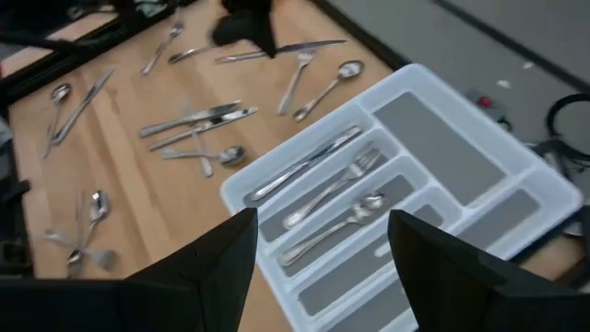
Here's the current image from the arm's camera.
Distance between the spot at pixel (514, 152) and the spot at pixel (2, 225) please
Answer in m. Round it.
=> ~0.87 m
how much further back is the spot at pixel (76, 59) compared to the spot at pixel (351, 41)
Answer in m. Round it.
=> That's about 0.11 m.
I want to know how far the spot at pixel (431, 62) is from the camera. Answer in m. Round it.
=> I'd say 1.60 m.
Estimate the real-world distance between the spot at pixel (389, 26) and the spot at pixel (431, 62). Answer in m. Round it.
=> Somewhere around 0.37 m.
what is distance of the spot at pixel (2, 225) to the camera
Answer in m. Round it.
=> About 0.55 m from the camera.
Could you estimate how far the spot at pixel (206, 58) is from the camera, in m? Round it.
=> The camera is 0.66 m from the spot at pixel (206, 58).
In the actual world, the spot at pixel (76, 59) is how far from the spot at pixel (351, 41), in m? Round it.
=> That's roughly 0.65 m.
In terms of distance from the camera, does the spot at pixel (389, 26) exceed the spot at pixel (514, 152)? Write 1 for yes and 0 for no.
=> 1
